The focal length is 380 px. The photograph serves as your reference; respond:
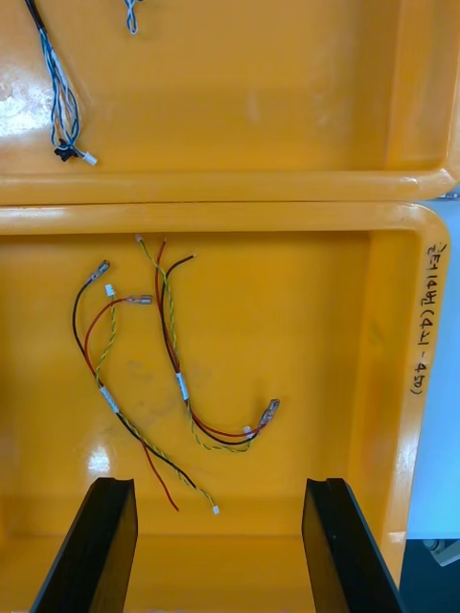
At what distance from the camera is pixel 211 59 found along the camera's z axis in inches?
9.32

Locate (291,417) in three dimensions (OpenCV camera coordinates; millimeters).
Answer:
(56, 89, 303)

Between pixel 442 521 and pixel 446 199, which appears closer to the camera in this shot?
pixel 446 199

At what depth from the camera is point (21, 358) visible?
0.958 ft

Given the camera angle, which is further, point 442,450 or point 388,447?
point 442,450

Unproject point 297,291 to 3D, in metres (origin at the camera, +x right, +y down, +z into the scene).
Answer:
(0.055, -0.011, 0.276)

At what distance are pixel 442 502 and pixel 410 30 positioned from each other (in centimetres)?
36.2

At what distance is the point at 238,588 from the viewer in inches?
11.56

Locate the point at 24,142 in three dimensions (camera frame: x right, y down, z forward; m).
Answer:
(-0.132, -0.110, 0.250)

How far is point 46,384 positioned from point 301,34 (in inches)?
12.02

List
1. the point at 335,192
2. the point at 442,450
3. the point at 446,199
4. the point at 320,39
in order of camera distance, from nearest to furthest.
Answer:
the point at 335,192, the point at 320,39, the point at 446,199, the point at 442,450

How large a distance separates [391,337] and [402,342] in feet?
0.05

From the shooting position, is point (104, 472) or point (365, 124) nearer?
point (365, 124)

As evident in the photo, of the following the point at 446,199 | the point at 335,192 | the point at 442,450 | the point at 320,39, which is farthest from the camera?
the point at 442,450

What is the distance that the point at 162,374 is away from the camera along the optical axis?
294 millimetres

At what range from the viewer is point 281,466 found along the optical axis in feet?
1.04

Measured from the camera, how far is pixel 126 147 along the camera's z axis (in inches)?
9.85

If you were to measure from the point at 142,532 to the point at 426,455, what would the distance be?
10.08 inches

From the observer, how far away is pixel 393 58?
237 millimetres

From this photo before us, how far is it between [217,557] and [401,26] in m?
0.41

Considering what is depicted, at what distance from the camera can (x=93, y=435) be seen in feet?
1.02

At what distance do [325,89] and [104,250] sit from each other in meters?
0.18

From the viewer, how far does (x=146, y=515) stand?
1.084 ft
